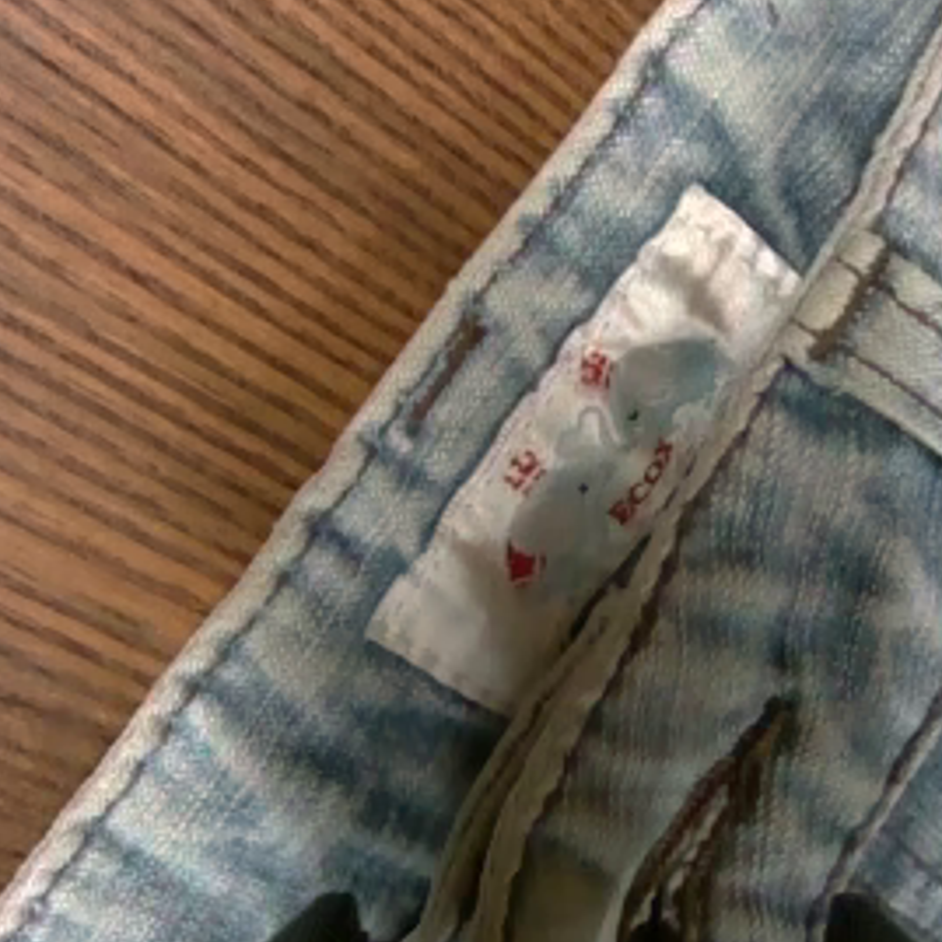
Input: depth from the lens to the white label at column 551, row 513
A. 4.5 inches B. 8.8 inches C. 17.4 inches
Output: A.
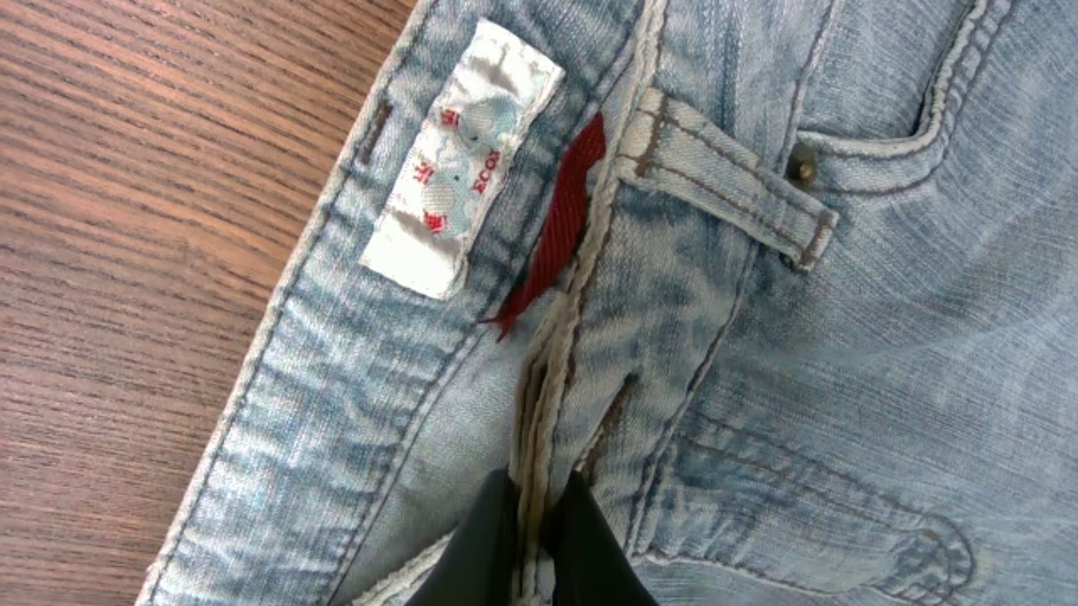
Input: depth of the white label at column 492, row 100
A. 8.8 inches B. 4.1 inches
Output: B.
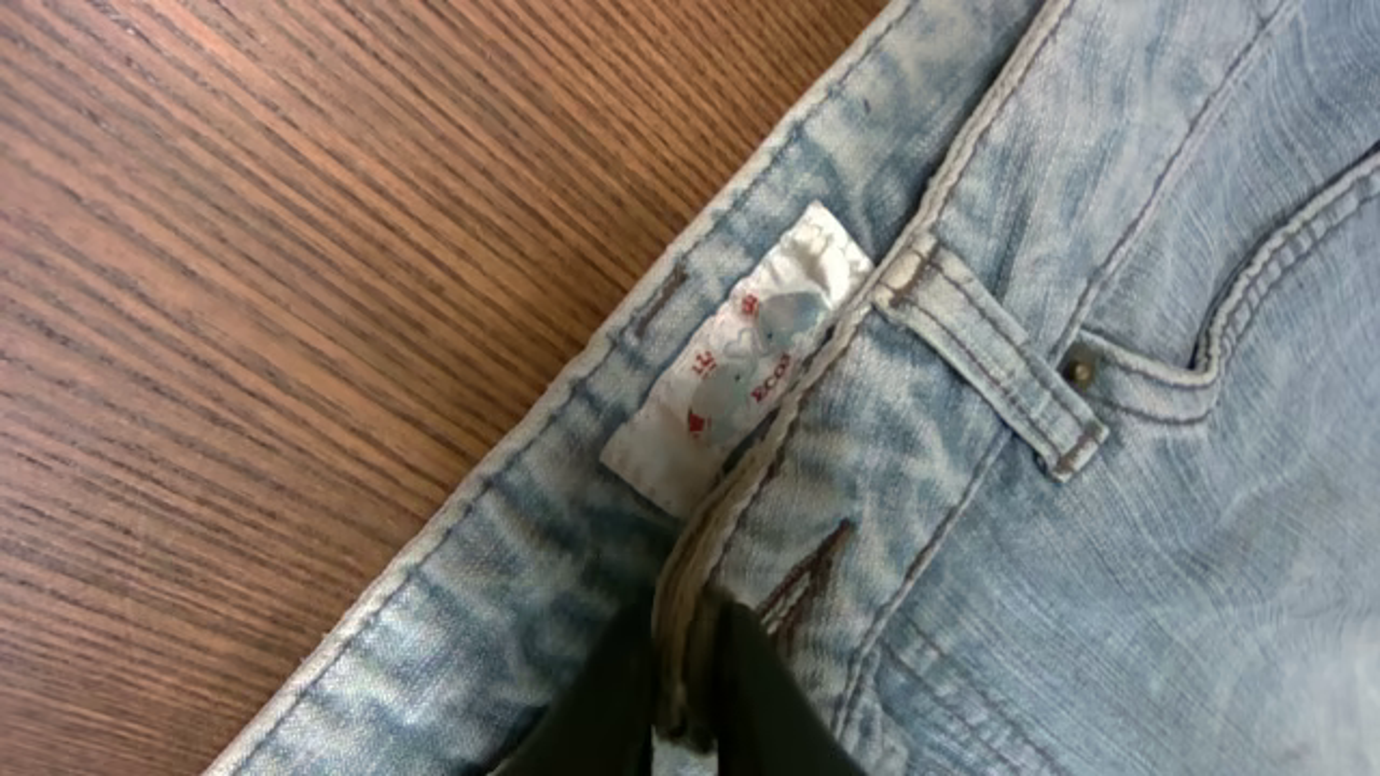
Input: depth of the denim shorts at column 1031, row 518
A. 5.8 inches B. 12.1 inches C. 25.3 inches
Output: A.
